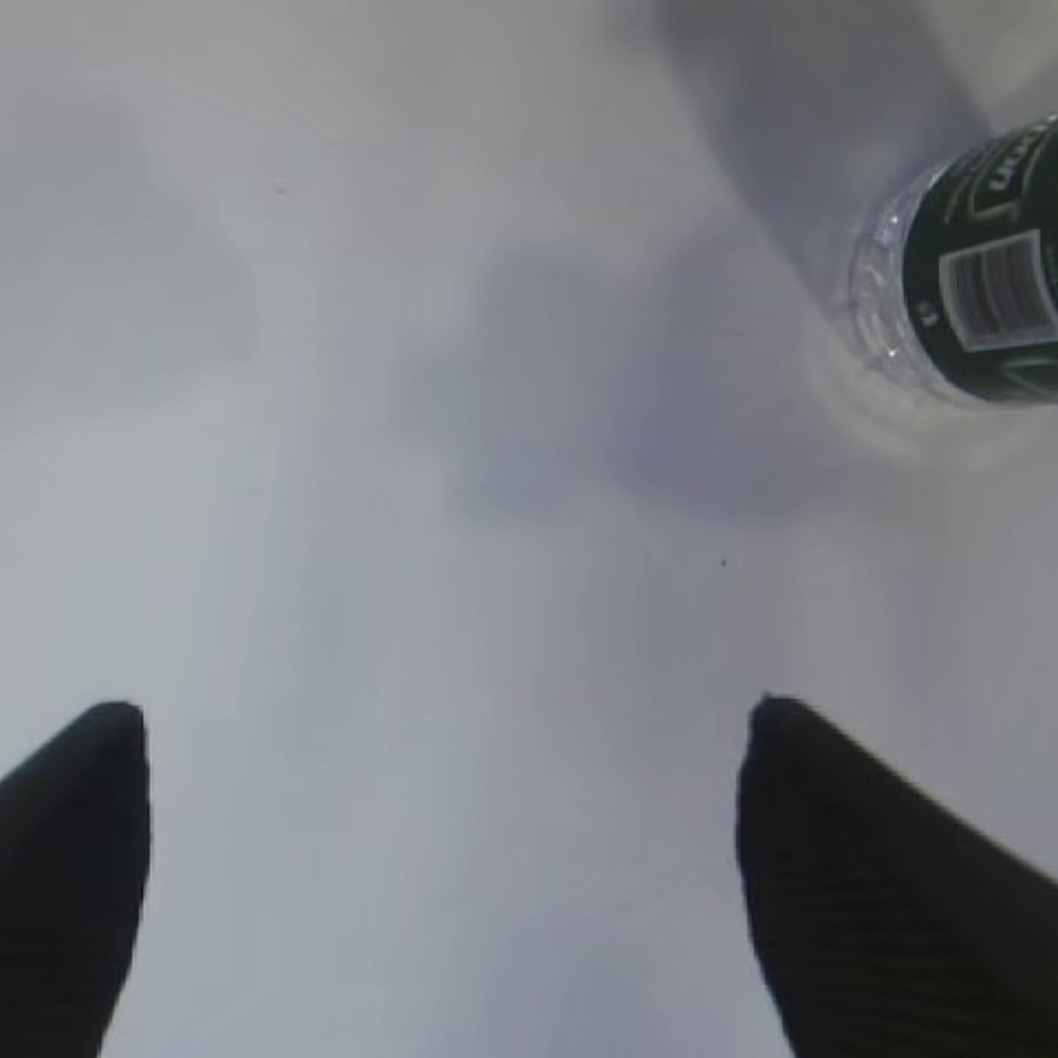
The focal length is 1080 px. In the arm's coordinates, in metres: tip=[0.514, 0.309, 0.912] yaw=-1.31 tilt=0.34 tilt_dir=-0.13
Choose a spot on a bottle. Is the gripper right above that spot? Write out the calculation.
Bottle: pixel (990, 287)
Spot straight below the gripper: (358, 599)
Offset right in the picture ≈ 0.117 m
Offset up in the picture ≈ 0.067 m
Picture right, in the arm's axes = (cos(yaw), sin(yaw)) = (cos(-1.31), sin(-1.31)) = (0.258, -0.966)
Picture up, in the arm's axes = (-sin(yaw), cos(yaw)) = (0.966, 0.258)
Move = offset right × picture right + offset up × picture up = 0.117 × (0.258, -0.966) + 0.067 × (0.966, 0.258) = (0.095, -0.096) m
Goal = tip + move = (0.514, 0.309) + (0.095, -0.096) = (0.609, 0.213) m
Distance to move = √(0.095² + (-0.096)²) = 0.135 m
Lined up (within 0.02 m)? 0.135 ≥ 0.02, so no
